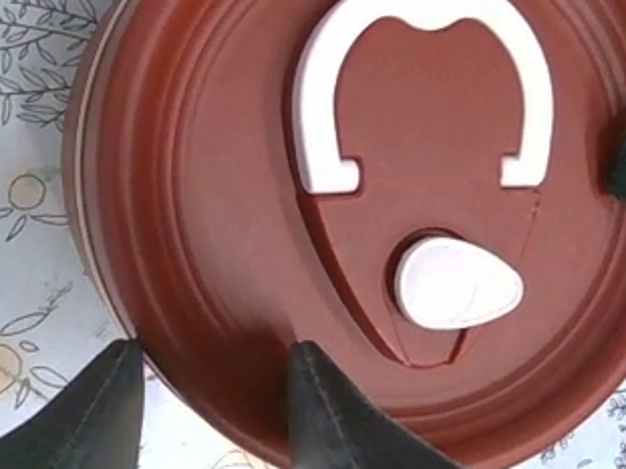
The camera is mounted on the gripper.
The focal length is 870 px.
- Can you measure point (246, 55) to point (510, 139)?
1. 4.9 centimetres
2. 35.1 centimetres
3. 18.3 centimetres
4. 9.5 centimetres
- 1.
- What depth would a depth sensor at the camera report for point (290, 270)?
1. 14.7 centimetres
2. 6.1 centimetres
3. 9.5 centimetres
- 1.
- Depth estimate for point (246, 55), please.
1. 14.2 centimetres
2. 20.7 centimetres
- 1.
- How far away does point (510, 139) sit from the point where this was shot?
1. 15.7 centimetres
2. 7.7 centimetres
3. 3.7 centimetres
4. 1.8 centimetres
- 1.
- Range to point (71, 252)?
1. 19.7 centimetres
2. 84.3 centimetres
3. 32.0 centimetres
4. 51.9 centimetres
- 1.
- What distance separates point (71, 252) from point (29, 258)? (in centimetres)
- 1.0 centimetres
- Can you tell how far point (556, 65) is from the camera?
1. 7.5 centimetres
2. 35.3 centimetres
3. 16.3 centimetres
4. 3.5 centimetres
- 3.
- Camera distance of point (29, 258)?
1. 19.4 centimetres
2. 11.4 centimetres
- 1.
